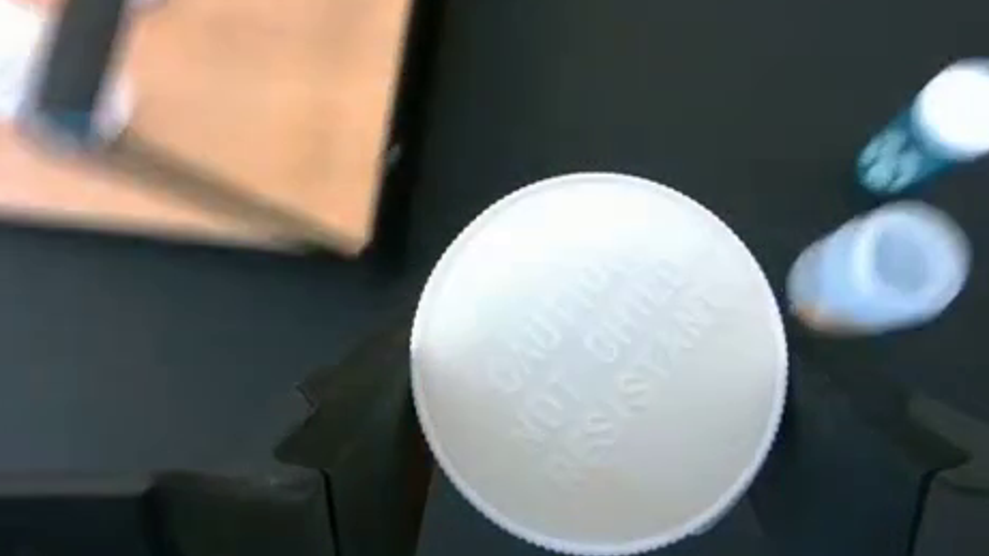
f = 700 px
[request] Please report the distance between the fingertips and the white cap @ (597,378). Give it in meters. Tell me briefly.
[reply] The white cap @ (597,378) is located 0.028m from the end effector's fingertips.
